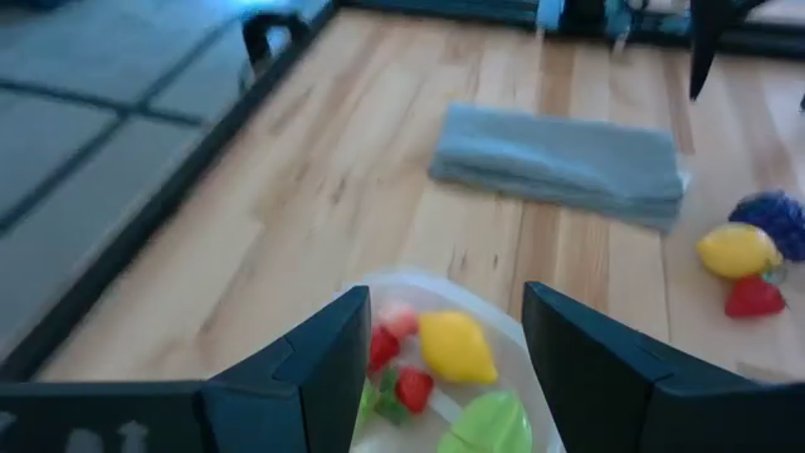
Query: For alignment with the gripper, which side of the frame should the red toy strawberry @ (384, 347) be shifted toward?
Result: Right.
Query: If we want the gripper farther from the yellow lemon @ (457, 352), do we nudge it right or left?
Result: Left.
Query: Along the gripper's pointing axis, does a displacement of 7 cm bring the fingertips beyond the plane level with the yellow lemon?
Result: No.
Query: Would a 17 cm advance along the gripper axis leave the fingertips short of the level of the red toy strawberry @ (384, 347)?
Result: No.
